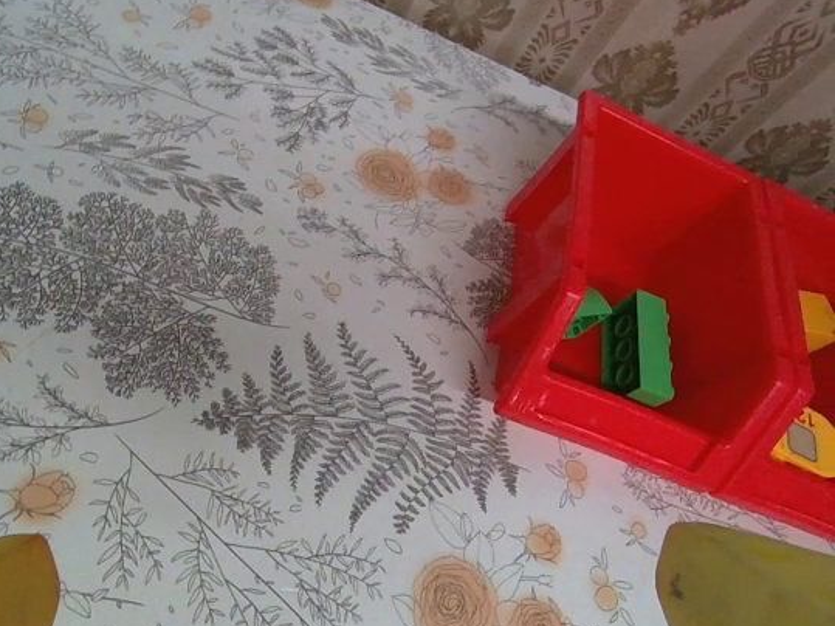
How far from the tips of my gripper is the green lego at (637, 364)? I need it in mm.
Around 276 millimeters.
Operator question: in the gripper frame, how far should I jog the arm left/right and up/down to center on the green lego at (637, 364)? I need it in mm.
154 millimeters right, 81 millimeters down.
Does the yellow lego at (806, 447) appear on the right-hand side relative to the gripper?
Yes.
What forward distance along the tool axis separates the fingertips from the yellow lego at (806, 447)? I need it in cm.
Around 19.5 centimeters.
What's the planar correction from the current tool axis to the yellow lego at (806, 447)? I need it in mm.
246 millimeters right, 121 millimeters down.
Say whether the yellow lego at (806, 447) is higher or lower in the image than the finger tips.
Higher.
